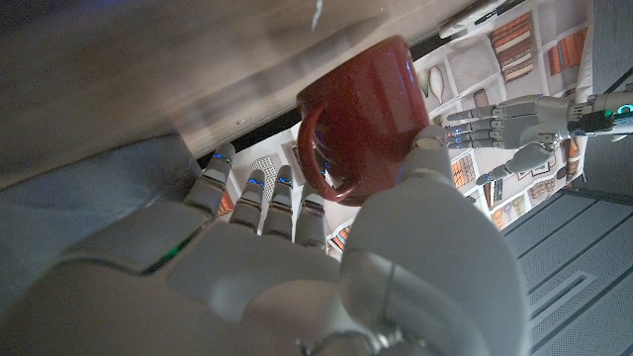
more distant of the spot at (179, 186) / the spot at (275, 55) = the spot at (179, 186)
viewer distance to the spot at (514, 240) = 1686mm
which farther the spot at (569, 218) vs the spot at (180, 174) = the spot at (569, 218)
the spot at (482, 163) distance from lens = 910mm
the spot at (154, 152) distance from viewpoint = 128mm
